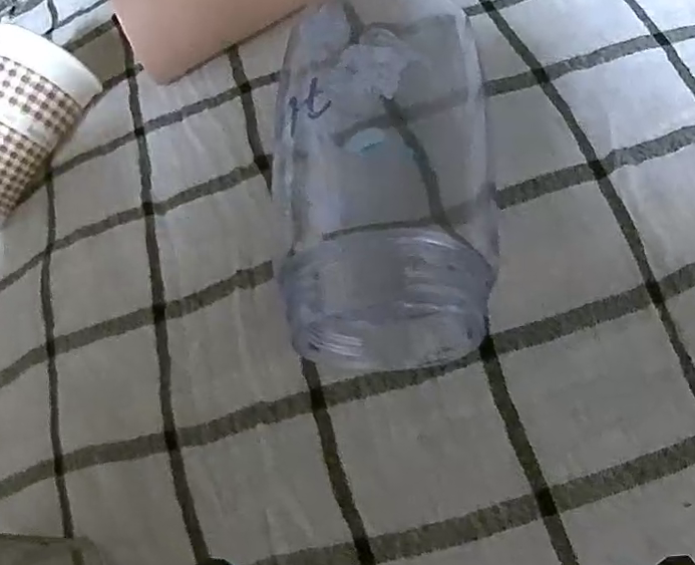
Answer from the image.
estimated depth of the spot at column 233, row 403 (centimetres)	21
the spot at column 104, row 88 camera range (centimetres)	32
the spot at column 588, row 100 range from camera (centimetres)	23
